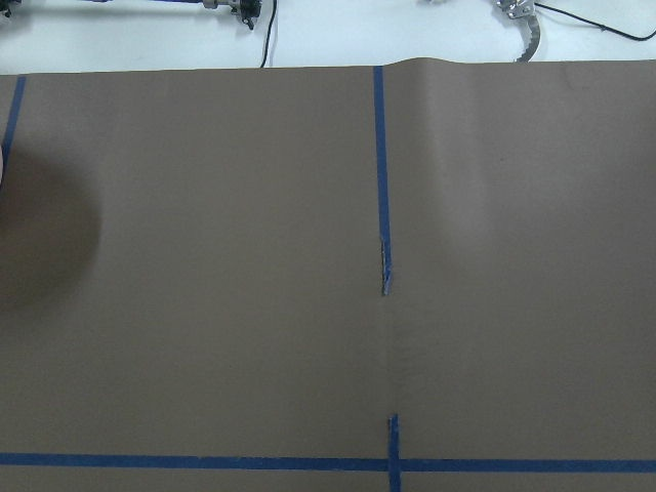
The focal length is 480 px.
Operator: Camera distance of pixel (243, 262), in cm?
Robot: 43.8cm
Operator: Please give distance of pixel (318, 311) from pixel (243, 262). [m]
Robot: 0.082m
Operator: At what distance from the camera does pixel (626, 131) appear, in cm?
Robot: 46.6cm
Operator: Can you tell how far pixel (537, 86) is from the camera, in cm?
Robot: 48.4cm
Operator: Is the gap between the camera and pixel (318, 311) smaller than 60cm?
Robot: yes
